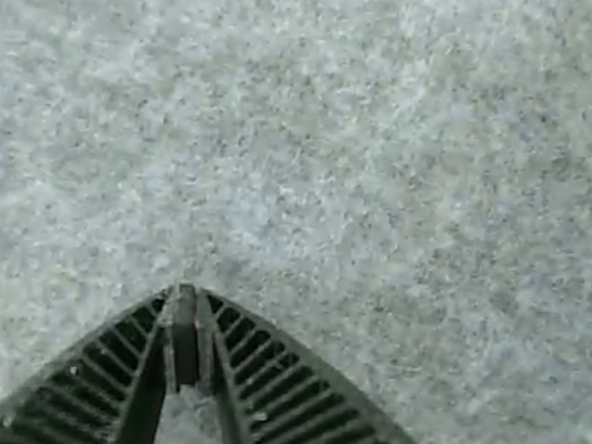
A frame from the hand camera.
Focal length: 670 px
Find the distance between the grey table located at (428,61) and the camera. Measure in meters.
About 0.146 meters.

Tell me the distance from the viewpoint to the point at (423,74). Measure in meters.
About 0.145 meters.

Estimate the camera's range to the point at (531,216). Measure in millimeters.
About 151 millimeters.

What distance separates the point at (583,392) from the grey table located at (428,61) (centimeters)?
About 7.7 centimeters.

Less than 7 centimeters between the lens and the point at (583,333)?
No.

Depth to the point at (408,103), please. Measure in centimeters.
About 14.5 centimeters.

